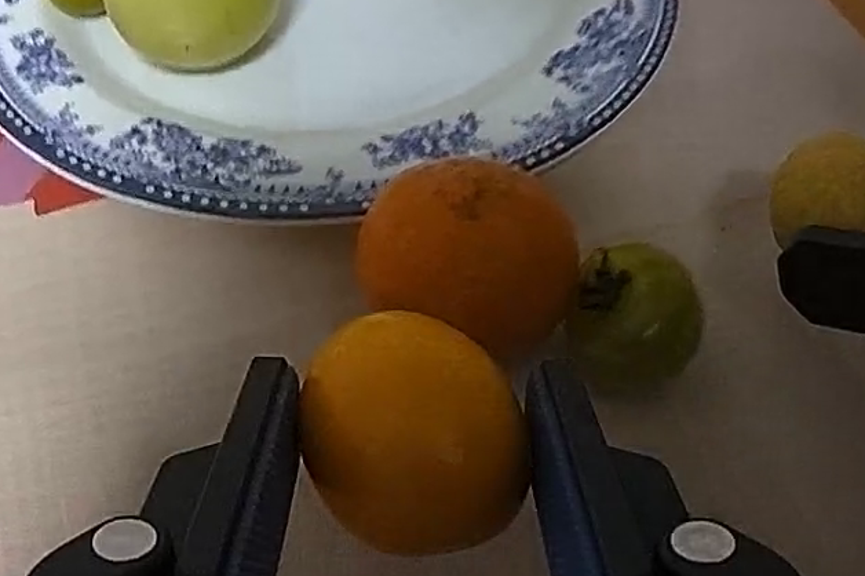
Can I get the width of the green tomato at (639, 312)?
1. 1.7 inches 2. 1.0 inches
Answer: 2
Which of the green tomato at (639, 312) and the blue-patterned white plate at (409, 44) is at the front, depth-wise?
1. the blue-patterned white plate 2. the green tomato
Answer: 2
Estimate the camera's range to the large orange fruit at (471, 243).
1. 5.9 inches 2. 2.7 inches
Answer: 1
